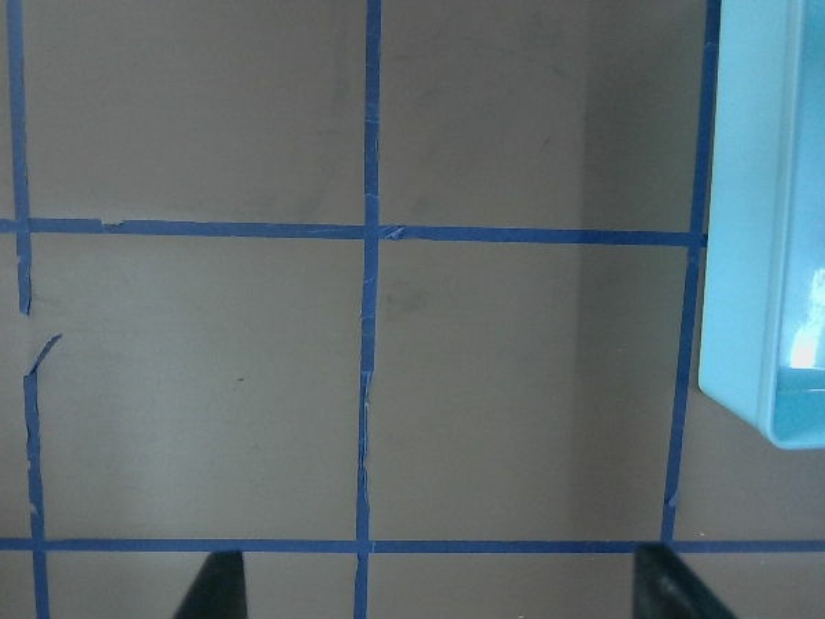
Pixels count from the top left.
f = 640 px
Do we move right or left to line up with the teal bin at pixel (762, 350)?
right

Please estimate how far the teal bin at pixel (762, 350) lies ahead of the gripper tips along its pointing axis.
24.5 centimetres

